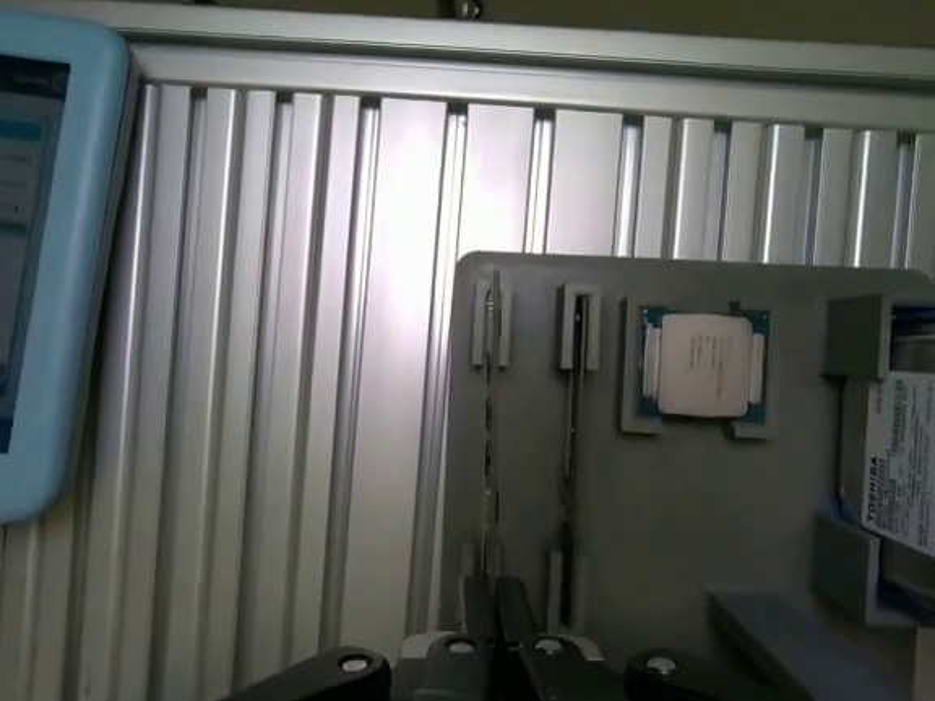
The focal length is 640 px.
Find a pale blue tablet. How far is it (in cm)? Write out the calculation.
Location: (28, 93)
Edges: (28, 15), (28, 516)
Size in pixels = 516 - 15 = 501 px
Actual size: about 20.8 cm
Depth = focal length * actual size / size in pixels = 640 * 20.8 / 501 = 26.6 cm
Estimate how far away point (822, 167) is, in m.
0.28
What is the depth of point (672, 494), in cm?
27.8
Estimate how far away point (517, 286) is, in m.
0.28
